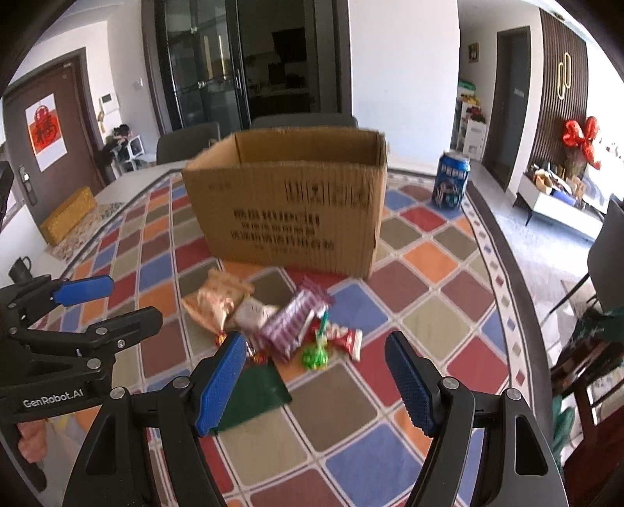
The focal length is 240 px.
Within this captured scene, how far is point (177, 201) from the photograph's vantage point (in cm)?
50.8

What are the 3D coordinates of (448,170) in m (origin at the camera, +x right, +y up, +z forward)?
(0.234, 0.174, 0.352)

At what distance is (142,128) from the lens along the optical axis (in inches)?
55.97

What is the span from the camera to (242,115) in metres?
1.370

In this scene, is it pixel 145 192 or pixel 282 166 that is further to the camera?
pixel 145 192

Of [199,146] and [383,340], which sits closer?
[383,340]

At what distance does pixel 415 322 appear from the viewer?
0.252 metres

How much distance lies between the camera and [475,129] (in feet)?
7.565

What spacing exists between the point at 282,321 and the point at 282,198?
4.92 inches

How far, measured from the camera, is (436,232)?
36.1 centimetres

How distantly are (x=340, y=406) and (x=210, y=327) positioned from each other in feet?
0.515

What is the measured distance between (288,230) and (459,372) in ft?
0.803

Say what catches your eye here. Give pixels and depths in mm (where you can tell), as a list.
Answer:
- blue soda can [451,181]: 360 mm
- dark green packet [254,394]: 197 mm
- yellow box [68,215]

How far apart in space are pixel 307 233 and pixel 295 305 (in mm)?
80

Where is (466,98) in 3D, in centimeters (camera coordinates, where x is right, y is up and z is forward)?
(221.6, 249.8, 233.7)

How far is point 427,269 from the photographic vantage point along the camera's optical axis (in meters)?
0.306

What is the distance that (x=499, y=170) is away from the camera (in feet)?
7.147

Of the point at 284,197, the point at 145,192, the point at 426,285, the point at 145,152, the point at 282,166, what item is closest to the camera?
the point at 282,166
